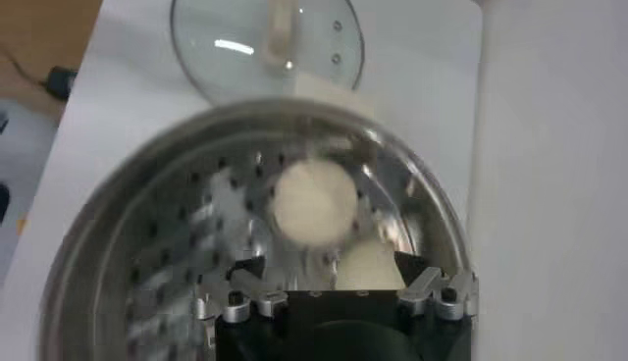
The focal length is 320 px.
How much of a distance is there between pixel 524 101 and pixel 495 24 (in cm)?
19.6

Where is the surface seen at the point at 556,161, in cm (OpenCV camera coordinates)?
(32.9, -3.4, 43.7)

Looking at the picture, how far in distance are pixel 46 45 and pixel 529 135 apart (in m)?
1.35

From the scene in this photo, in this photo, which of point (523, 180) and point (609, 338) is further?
point (523, 180)

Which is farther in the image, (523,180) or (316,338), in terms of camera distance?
(523,180)

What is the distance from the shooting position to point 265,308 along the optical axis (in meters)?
0.15

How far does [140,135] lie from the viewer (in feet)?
1.36

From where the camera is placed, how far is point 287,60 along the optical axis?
480 millimetres

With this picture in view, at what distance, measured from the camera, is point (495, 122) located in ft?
1.81

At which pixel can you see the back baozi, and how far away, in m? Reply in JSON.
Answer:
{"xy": [370, 265], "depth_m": 0.286}

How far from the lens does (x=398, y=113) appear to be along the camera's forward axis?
0.53 m

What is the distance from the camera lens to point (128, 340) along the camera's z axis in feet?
0.81

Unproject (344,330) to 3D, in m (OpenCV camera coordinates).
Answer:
(0.012, 0.060, 0.135)

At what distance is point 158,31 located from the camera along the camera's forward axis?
0.44 metres

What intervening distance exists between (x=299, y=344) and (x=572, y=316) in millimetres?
408

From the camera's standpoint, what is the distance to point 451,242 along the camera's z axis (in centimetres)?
27.7

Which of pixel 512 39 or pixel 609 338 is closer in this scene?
pixel 609 338

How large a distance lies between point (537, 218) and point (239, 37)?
1.620ft
